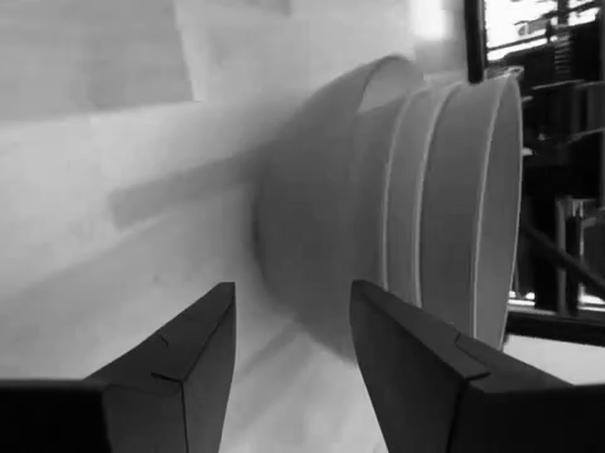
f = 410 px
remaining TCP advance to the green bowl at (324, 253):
6.3 cm
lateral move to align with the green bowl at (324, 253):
right: 2.3 cm
